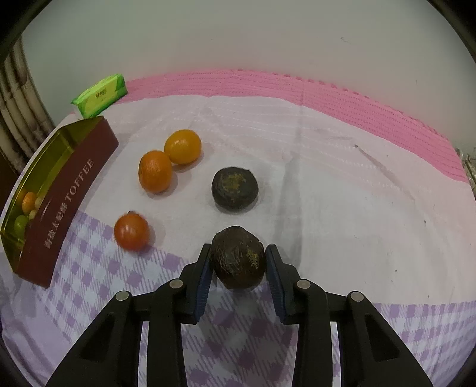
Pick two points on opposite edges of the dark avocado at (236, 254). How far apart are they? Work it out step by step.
Real size ≈ 4.0 cm
Opposite edges: (231, 226), (243, 289)
Size in pixels = √((243 − 231)² + (289 − 226)²) = 64 px
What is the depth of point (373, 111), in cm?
24.8
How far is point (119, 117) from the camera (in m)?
0.263
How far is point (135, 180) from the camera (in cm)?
17.3
